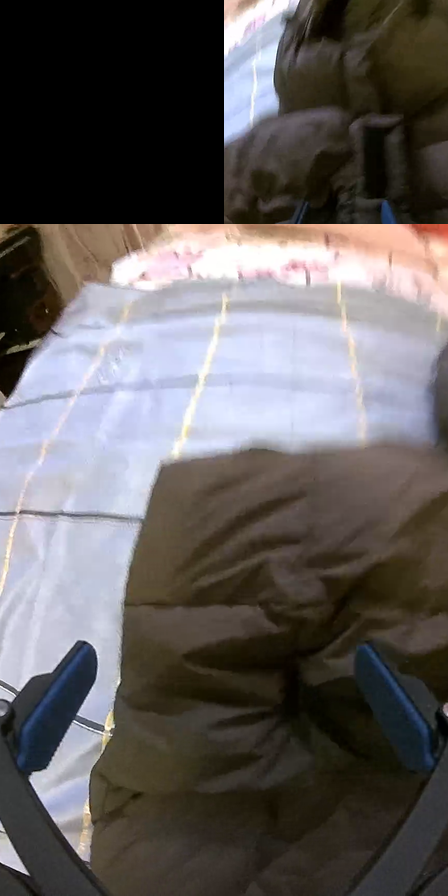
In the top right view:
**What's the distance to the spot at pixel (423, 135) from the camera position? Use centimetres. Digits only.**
16.6

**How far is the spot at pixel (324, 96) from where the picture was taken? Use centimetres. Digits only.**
18.9

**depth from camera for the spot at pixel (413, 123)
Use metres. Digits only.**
0.173

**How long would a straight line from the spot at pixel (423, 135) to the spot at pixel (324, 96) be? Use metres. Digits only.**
0.093

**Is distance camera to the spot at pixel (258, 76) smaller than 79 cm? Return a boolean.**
true

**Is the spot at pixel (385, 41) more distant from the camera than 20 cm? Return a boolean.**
false

